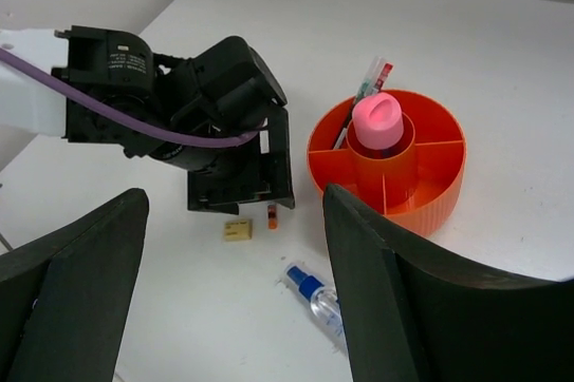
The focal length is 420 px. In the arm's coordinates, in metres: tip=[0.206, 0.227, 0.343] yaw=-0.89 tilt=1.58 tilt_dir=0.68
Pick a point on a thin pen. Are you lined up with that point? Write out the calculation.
Thin pen: pixel (371, 84)
Spot straight below the gripper: (356, 375)
Offset right in the image ≈ 0.073 m
Offset up in the image ≈ 0.242 m
Image right, in the arm's axes = (cos(yaw), sin(yaw)) = (cos(-0.89), sin(-0.89)) = (0.629, -0.777)
Image up, in the arm's axes = (-sin(yaw), cos(yaw)) = (0.777, 0.629)
Move = offset right × image right + offset up × image up = 0.073 × (0.629, -0.777) + 0.242 × (0.777, 0.629) = (0.234, 0.095) m
New position = tip + move = (0.206, 0.227) + (0.234, 0.095) = (0.440, 0.322) m
Distance to move = √(0.234² + 0.095²) = 0.253 m
Lined up (within 0.02 m)? 0.253 ≥ 0.02, so no
